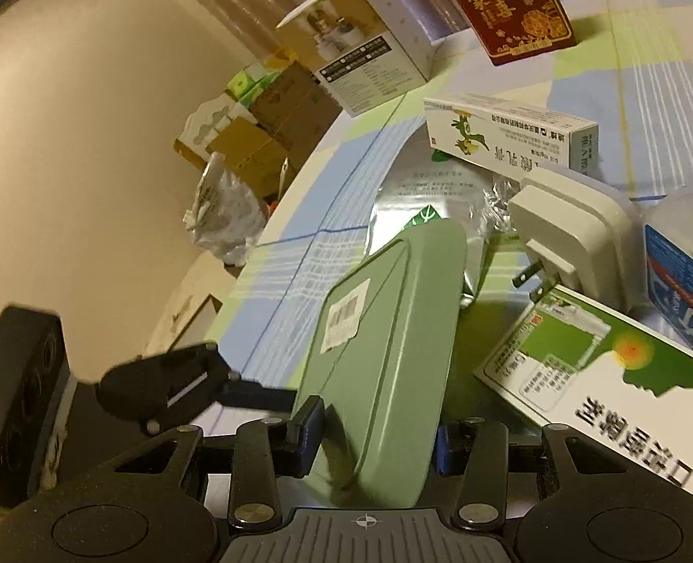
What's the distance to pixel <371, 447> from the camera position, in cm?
10
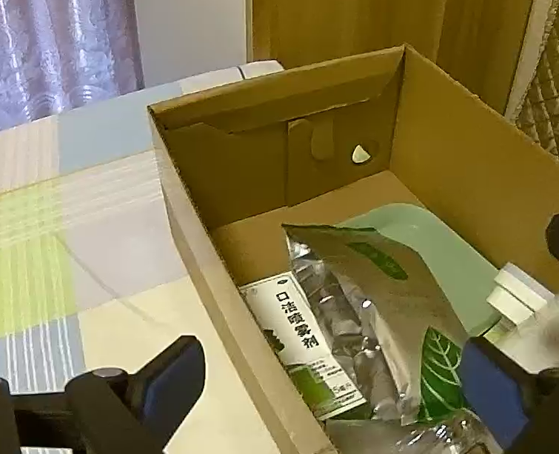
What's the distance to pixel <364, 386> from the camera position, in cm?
30
